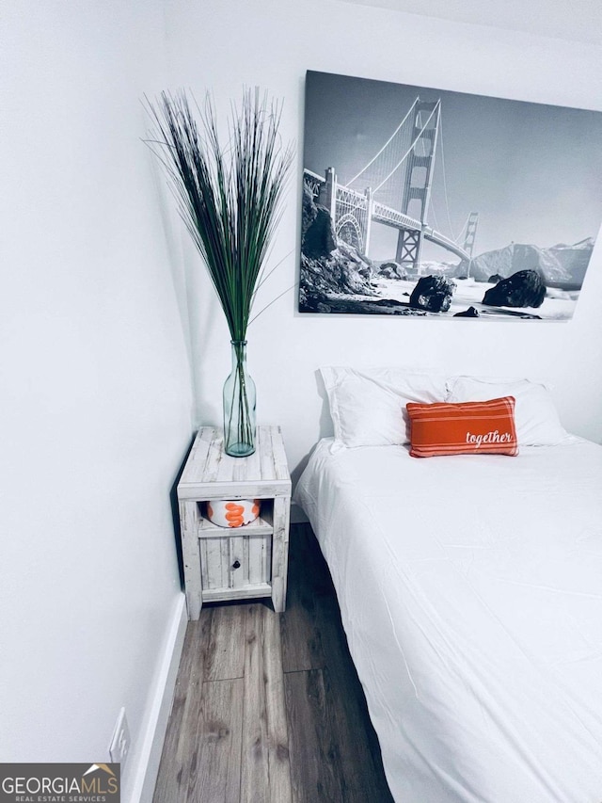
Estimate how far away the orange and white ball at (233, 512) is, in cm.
132.6
